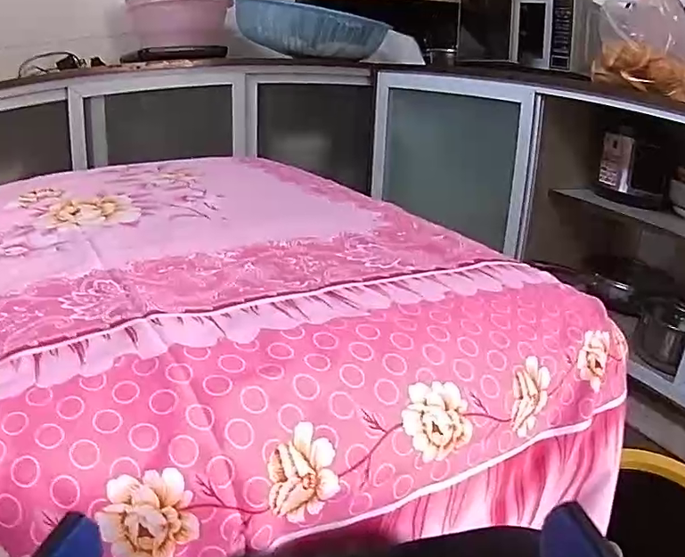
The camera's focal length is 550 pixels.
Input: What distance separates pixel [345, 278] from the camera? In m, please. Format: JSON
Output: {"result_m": 0.419}
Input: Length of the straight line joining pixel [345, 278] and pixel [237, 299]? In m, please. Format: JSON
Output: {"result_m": 0.090}
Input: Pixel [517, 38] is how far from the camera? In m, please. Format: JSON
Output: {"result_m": 1.362}
